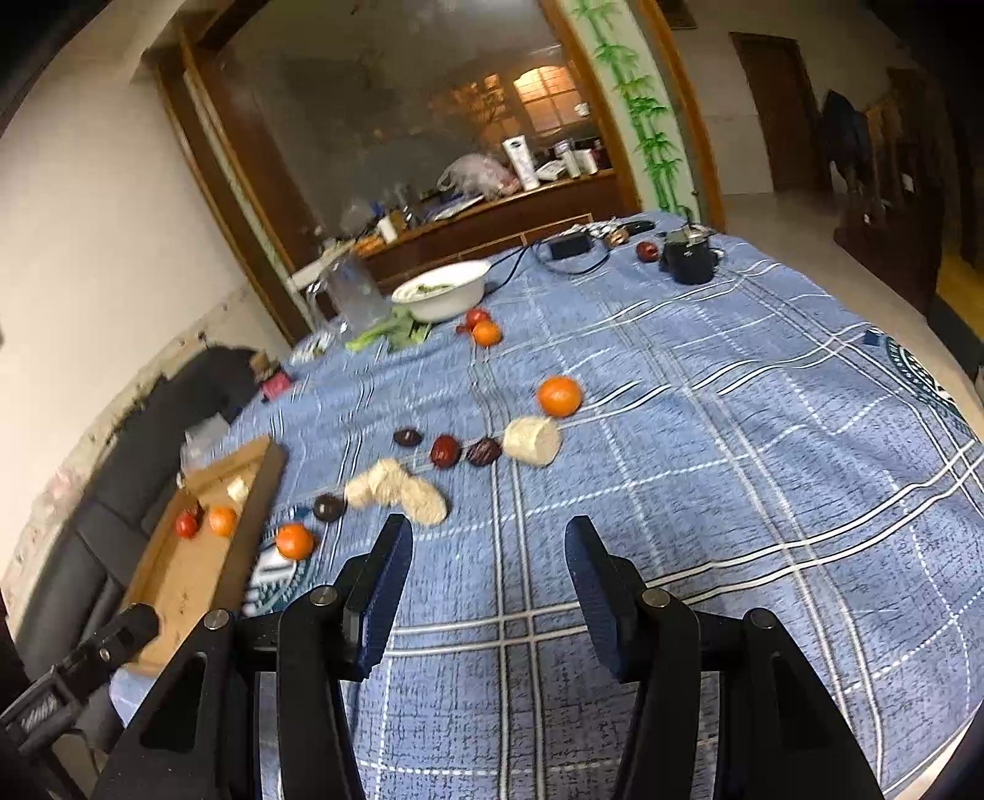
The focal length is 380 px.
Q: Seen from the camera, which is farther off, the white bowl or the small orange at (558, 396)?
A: white bowl
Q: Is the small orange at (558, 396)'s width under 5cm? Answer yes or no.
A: Yes
